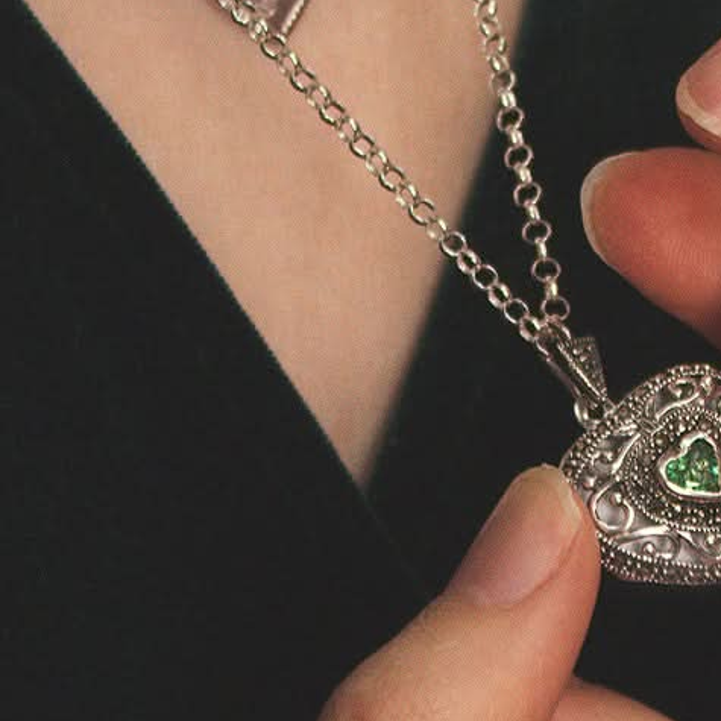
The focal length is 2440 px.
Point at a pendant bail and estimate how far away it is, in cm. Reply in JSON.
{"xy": [576, 371], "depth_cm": 26.9}
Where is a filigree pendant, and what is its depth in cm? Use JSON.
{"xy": [671, 472], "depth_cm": 25.5}
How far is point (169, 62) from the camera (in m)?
0.258
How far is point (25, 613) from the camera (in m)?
0.234
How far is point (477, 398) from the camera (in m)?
0.266
